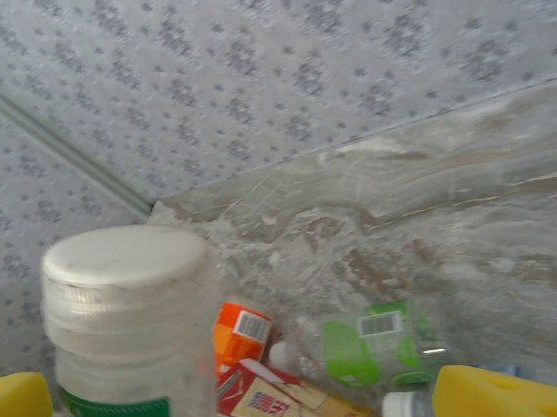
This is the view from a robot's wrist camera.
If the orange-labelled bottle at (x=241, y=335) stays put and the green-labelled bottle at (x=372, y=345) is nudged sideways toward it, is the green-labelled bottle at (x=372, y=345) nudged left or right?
Left
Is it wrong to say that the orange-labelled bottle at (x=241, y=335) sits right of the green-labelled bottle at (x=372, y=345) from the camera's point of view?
Yes
